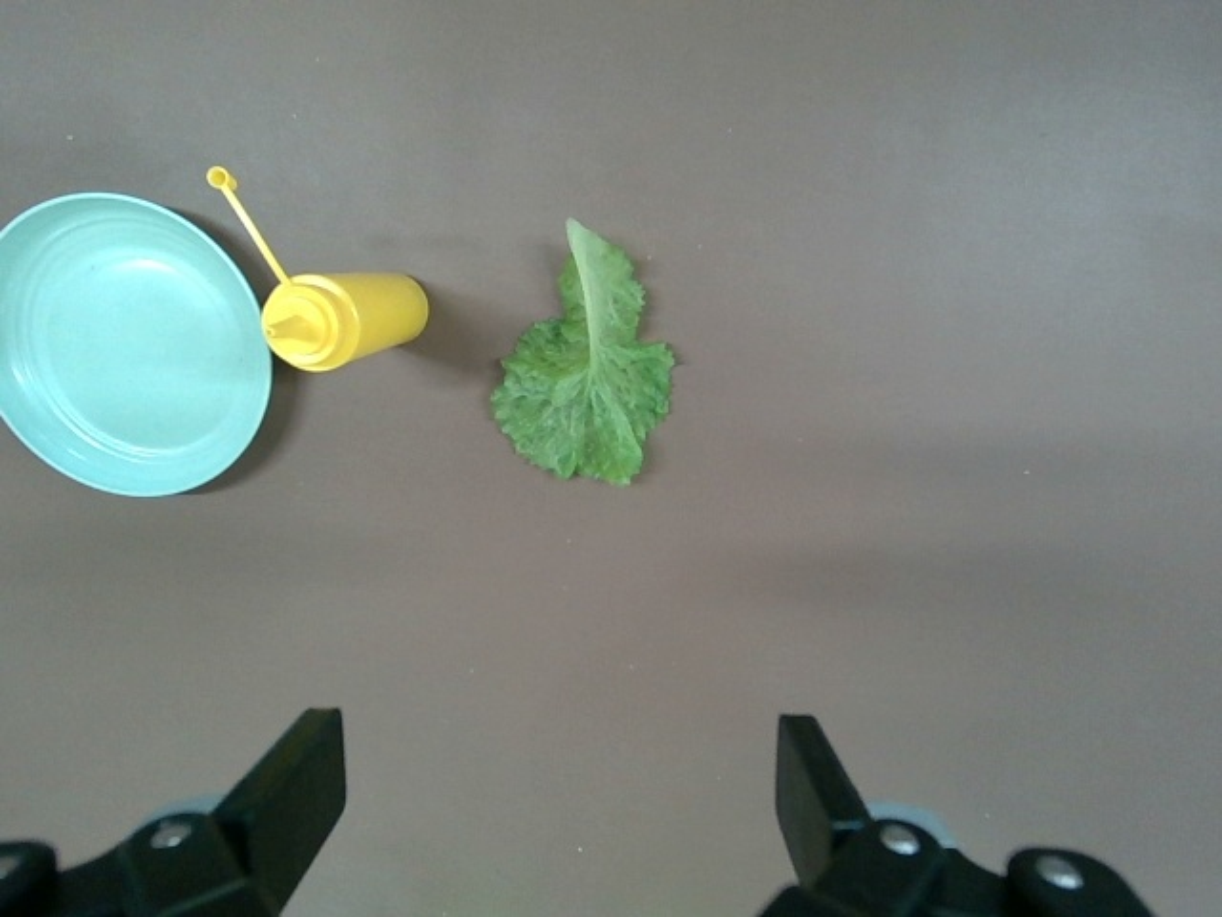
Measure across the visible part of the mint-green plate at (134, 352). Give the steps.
Physical size: about 19.7 cm
Edge pixels: (135, 199), (135, 495)
Size in the image = 495 - 199 = 296 px
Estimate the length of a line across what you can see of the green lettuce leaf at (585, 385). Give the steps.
Physical size: about 14.2 cm
Edge pixels: (546, 469), (635, 279)
Size in the image = sqrt((635 - 546)^2 + (469 - 279)^2) = 210 px
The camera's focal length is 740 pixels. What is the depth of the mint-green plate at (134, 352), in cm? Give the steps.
Distance = focal length * physical size / size in the image = 740 * 19.7 / 296 = 49.2 cm
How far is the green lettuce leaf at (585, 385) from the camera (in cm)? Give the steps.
Distance = focal length * physical size / size in the image = 740 * 14.2 / 210 = 50.0 cm
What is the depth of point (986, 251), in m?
0.48
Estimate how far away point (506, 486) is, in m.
0.53
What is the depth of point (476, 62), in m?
0.46
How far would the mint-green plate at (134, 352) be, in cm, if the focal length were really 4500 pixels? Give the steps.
Distance = focal length * physical size / size in the image = 4500 * 19.7 / 296 = 299.5 cm
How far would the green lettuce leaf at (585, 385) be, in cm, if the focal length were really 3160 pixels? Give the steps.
Distance = focal length * physical size / size in the image = 3160 * 14.2 / 210 = 213.7 cm
